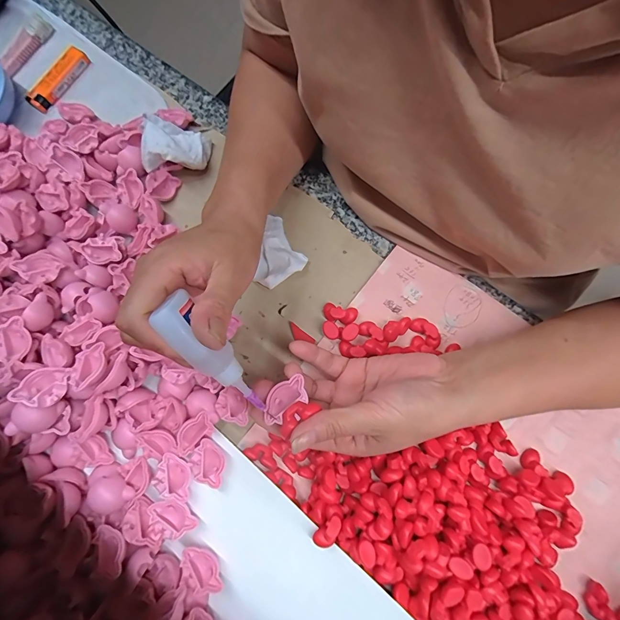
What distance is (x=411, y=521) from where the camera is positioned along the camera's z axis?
0.26 metres

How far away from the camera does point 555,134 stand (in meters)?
0.19

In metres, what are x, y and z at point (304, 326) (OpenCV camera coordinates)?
(-0.006, 0.016, 0.331)

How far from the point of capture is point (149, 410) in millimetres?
299

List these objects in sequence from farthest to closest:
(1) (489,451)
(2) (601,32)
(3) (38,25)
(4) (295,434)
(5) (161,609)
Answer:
(3) (38,25), (1) (489,451), (5) (161,609), (4) (295,434), (2) (601,32)

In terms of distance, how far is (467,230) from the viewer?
0.27 m

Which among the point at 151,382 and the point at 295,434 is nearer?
the point at 295,434

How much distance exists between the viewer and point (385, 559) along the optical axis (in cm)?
26.6

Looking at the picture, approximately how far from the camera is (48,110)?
1.274 ft

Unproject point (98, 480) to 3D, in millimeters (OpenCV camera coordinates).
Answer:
(-166, 134, 276)

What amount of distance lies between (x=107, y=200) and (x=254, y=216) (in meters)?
0.19

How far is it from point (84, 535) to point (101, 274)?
0.699 feet

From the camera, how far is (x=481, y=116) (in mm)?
198

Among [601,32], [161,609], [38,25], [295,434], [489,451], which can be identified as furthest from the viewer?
[38,25]

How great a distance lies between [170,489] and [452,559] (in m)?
0.22

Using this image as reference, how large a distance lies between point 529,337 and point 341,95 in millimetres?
227

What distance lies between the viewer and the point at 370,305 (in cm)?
33.2

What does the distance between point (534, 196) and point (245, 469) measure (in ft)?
0.95

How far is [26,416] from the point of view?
26.4 cm

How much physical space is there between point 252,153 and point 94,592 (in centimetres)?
35.7

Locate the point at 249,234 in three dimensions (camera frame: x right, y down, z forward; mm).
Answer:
(-44, -54, 252)

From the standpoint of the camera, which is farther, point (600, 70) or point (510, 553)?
point (510, 553)

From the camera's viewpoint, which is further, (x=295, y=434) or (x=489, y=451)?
(x=489, y=451)
